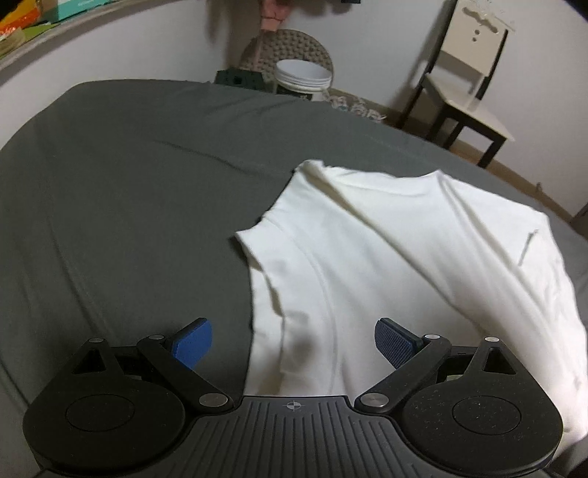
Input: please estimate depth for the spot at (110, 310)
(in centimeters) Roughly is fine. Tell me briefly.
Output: Maybe 17 cm.
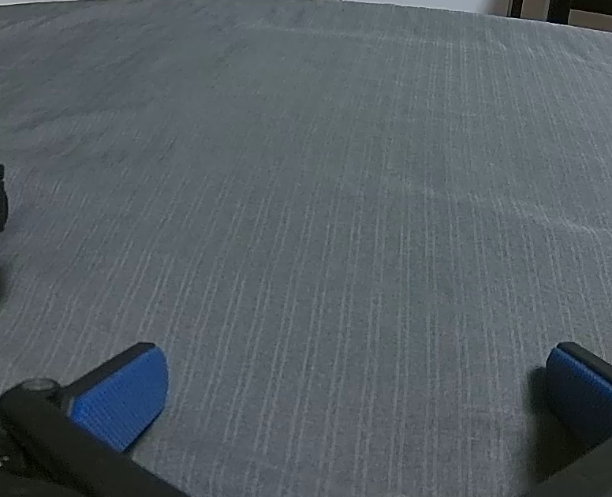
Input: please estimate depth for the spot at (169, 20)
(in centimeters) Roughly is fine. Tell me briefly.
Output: Maybe 35 cm.
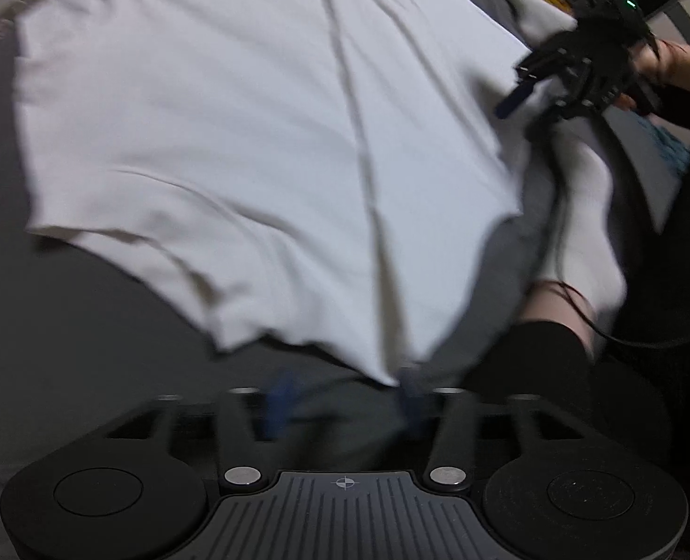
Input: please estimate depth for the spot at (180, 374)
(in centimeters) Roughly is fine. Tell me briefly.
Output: Maybe 18 cm.
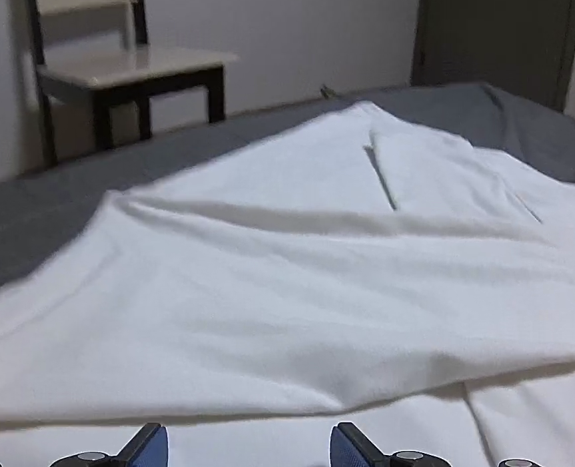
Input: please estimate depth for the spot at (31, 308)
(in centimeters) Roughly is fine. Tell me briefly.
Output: Maybe 21 cm.
